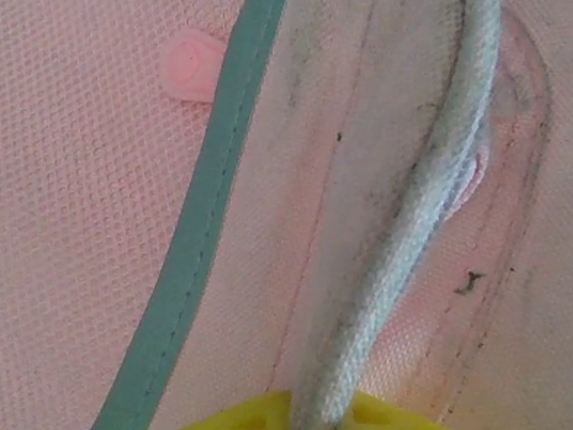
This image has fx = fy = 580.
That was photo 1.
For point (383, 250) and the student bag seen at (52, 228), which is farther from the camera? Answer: Of the pair point (383, 250) and the student bag seen at (52, 228), the one farther out is the student bag seen at (52, 228).
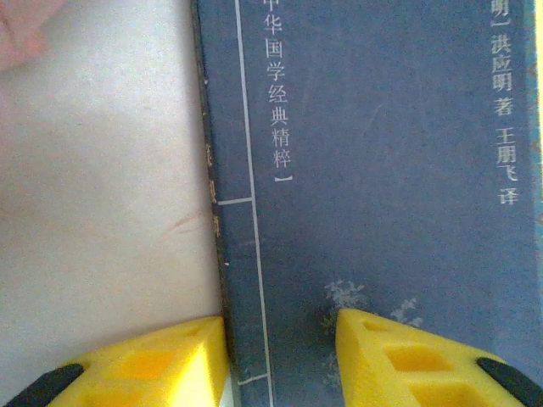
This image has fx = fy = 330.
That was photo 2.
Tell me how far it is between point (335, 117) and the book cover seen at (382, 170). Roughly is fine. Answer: Straight-line distance, point (335, 117) to the book cover seen at (382, 170): 20 millimetres.
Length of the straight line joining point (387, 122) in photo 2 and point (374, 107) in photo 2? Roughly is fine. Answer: Measured in 3D, the distance from point (387, 122) in photo 2 to point (374, 107) in photo 2 is 6 millimetres.
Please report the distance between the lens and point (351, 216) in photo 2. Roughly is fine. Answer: In camera coordinates, point (351, 216) in photo 2 has a depth of 91 millimetres.
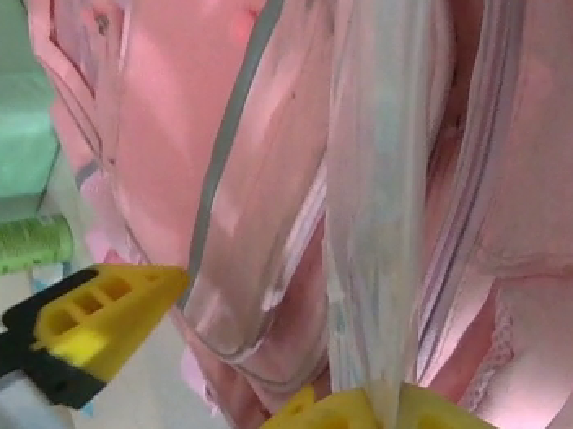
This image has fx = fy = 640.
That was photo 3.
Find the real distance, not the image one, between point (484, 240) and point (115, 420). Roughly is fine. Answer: Point (484, 240) and point (115, 420) sit about 576 millimetres from each other.
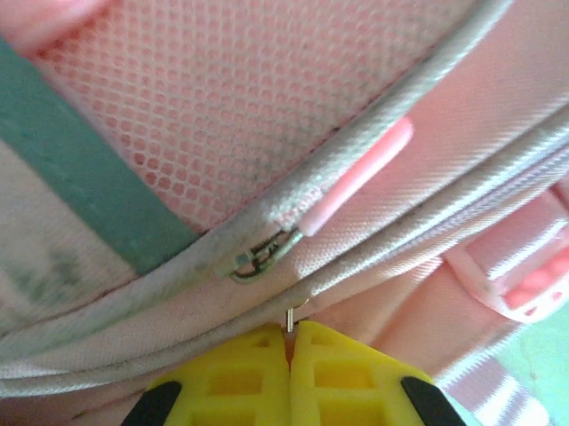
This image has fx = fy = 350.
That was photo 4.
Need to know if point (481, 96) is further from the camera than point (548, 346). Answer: Nope
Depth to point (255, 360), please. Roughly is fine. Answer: The range from the camera to point (255, 360) is 71 millimetres.
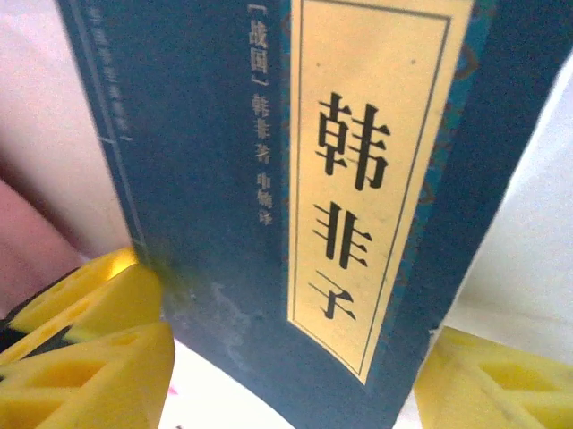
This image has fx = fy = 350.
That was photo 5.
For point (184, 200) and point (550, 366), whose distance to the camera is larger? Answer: Between point (550, 366) and point (184, 200), the one that lies farther from the camera is point (184, 200).
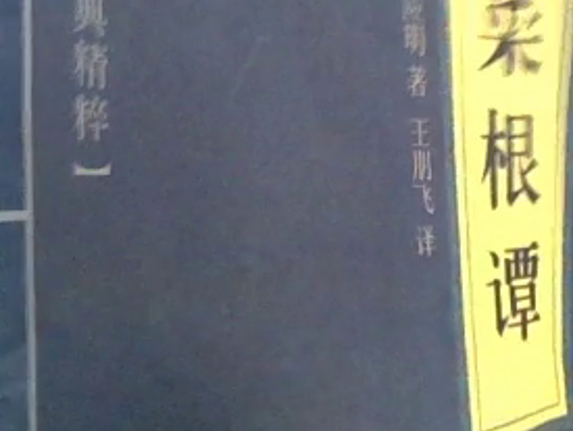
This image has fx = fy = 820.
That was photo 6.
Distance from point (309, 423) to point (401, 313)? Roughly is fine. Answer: The distance separating point (401, 313) and point (309, 423) is roughly 23 millimetres.
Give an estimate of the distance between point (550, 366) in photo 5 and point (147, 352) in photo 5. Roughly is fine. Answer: The segment joining point (550, 366) in photo 5 and point (147, 352) in photo 5 has a length of 83 millimetres.
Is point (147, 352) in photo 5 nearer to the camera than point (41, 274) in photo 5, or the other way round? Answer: Point (41, 274) in photo 5 and point (147, 352) in photo 5 differ in depth, and the closer of them is point (147, 352) in photo 5.
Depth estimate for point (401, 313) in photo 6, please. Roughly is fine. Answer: The image puts point (401, 313) in photo 6 at a depth of 117 millimetres.
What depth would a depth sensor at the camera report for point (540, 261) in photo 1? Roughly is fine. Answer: Point (540, 261) in photo 1 sits 107 millimetres from the camera.
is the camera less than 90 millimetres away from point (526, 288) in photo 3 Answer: Nope
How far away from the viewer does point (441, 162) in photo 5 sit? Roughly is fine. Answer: Point (441, 162) in photo 5 sits 62 millimetres from the camera.
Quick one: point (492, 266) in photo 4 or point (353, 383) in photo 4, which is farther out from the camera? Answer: Comparing how far point (353, 383) in photo 4 and point (492, 266) in photo 4 are from the camera, the farther is point (492, 266) in photo 4.
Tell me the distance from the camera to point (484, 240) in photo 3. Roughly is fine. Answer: Relative to the camera, point (484, 240) in photo 3 sits at a depth of 194 millimetres.
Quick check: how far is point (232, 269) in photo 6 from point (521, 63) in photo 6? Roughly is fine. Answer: In the real scene, point (232, 269) in photo 6 and point (521, 63) in photo 6 are separated by 70 millimetres, point to point.
